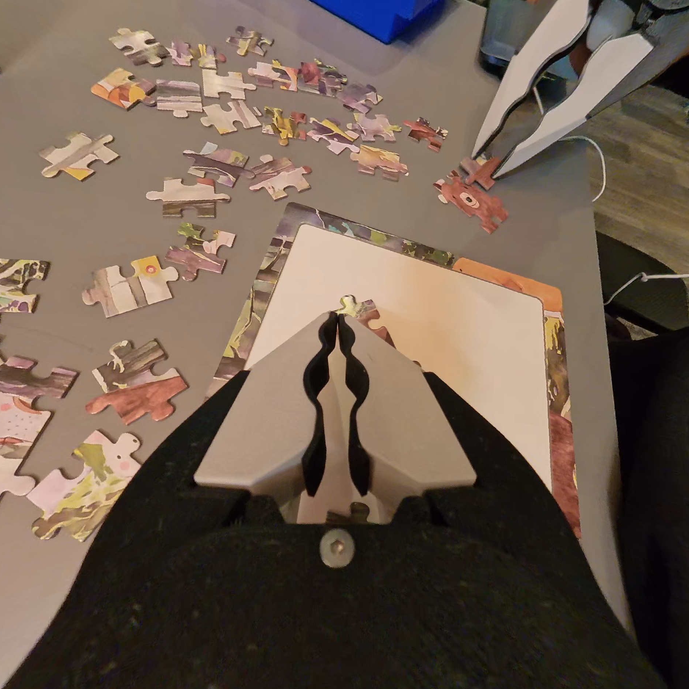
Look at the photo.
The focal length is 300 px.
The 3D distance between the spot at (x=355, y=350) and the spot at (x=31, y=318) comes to 172 mm.
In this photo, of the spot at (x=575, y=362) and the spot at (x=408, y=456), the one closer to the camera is the spot at (x=408, y=456).
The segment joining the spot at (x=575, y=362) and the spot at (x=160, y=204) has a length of 300 mm.
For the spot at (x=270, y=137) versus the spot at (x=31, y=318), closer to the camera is the spot at (x=31, y=318).
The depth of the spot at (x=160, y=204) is 191 mm.
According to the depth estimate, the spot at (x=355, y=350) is 107 mm from the camera.
